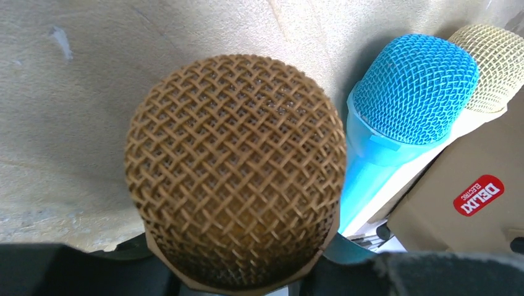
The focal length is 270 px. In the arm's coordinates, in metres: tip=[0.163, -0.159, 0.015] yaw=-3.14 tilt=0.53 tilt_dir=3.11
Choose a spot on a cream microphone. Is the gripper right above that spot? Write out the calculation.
Cream microphone: at (492, 44)
Spot straight below the gripper: (243, 181)
Offset right in the picture ≈ 0.121 m
Offset up in the picture ≈ 0.068 m
Picture right, in the arm's axes = (cos(yaw), sin(yaw)) = (cos(-3.14), sin(-3.14)) = (-1.000, -0.002)
Picture up, in the arm's axes = (-sin(yaw), cos(yaw)) = (0.002, -1.000)
Move = offset right × picture right + offset up × picture up = 0.121 × (-1.000, -0.002) + 0.068 × (0.002, -1.000) = (-0.121, -0.068) m
Target = tip + move = (0.163, -0.159) + (-0.121, -0.068) = (0.042, -0.227) m
Length of the move = √((-0.121)² + (-0.068)²) = 0.139 m
Lined up (within 0.02 m)? 0.139 ≥ 0.02, so no
